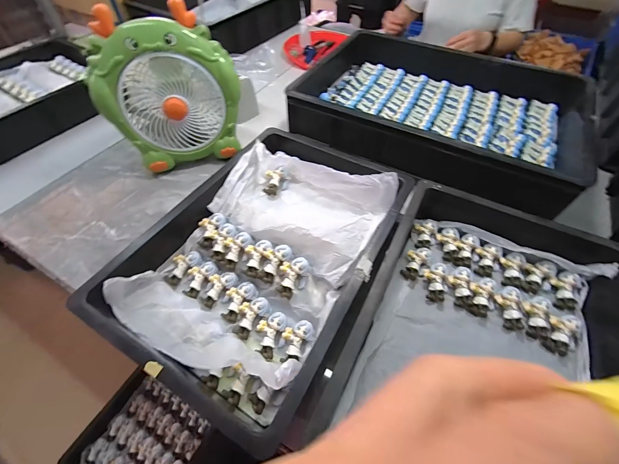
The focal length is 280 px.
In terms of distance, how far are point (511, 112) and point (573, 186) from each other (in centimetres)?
29.5

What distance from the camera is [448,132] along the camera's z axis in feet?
2.08

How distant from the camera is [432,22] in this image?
3.574 ft

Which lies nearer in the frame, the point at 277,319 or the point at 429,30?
the point at 277,319

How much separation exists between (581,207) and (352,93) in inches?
22.05

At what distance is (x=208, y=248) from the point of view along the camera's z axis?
0.48 meters

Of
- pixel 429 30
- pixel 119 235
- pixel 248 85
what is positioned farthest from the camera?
pixel 429 30

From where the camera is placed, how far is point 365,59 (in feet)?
2.66

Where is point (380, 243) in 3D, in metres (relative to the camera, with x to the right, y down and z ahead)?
(0.103, 0.017, 0.414)

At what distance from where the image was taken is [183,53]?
48.8cm

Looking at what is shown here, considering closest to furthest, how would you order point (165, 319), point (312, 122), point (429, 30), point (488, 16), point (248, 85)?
point (165, 319) → point (312, 122) → point (248, 85) → point (488, 16) → point (429, 30)

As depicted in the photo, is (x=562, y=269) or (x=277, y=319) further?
(x=562, y=269)

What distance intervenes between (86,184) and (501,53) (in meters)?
1.27

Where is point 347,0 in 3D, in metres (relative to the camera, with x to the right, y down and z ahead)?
(0.293, -1.772, 2.160)

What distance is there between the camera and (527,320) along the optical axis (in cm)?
41.9

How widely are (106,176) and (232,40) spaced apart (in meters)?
0.66

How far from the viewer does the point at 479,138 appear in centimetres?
61.8

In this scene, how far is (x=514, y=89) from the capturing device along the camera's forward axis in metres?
0.71

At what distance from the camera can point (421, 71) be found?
0.79m

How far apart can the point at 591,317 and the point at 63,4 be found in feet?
5.81

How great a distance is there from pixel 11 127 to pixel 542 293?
3.772 ft

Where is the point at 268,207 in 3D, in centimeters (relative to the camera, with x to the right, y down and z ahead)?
(-7.1, -4.2, 48.2)

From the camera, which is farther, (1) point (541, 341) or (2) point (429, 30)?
(2) point (429, 30)
